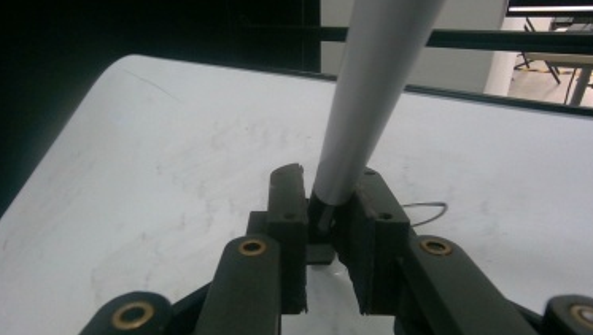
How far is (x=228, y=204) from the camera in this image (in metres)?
0.152

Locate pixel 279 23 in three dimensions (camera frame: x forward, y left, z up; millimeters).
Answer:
(1250, 64, 520)

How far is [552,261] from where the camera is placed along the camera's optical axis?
0.093 m

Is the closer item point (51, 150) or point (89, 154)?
point (89, 154)

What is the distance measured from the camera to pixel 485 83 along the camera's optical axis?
135.2 cm

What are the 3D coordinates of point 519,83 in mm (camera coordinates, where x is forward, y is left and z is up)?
(3026, -1932, 731)

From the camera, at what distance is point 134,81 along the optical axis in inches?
9.38

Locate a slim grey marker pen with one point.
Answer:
(372,80)

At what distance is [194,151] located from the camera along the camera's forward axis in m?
0.178

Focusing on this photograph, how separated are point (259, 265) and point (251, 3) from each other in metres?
1.283

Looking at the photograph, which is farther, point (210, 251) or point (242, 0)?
point (242, 0)

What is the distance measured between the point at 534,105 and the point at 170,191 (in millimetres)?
156

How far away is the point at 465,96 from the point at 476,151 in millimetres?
24

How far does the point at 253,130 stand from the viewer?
0.165 metres

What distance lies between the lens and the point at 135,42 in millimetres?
1022

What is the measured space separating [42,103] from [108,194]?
841 millimetres

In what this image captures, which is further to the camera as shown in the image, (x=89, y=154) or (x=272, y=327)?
(x=89, y=154)

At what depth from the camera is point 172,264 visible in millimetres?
151
